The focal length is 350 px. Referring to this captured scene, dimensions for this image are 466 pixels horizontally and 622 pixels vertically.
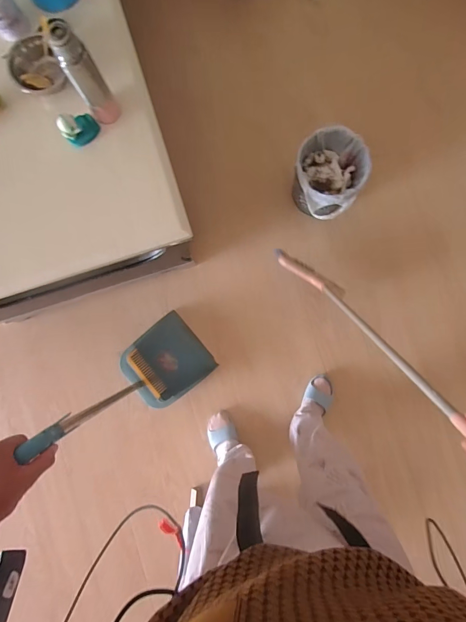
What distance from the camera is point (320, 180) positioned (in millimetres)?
1157

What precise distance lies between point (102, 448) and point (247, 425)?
1.792ft

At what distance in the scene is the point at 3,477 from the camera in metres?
0.430

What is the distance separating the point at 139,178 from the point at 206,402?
79.8 cm

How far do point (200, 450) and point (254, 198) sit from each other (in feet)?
3.110

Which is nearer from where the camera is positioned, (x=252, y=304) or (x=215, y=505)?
(x=215, y=505)

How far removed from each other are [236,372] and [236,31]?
50.38 inches

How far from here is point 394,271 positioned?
1.224 m

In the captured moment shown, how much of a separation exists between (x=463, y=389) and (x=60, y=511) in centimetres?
154.5

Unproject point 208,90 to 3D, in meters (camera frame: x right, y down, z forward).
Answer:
(-0.095, -0.839, 1.335)

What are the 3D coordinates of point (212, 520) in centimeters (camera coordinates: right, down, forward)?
(-3.7, 37.3, 62.5)

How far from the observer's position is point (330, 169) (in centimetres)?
115.9

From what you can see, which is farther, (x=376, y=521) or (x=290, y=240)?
(x=290, y=240)

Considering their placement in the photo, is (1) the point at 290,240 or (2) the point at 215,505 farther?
(1) the point at 290,240

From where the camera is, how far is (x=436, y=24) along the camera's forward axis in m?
1.422

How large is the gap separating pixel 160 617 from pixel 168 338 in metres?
0.978

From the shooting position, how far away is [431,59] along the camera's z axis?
1490 millimetres

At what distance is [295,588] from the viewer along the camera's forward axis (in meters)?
0.268

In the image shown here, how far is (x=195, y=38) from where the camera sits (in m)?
1.319

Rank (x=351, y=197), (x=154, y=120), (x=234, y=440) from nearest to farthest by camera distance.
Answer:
1. (x=154, y=120)
2. (x=351, y=197)
3. (x=234, y=440)

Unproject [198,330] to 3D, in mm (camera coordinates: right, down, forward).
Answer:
(-129, 72, 1314)

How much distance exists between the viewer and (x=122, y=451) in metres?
1.308

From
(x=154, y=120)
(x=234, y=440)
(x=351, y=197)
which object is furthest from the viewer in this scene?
(x=234, y=440)
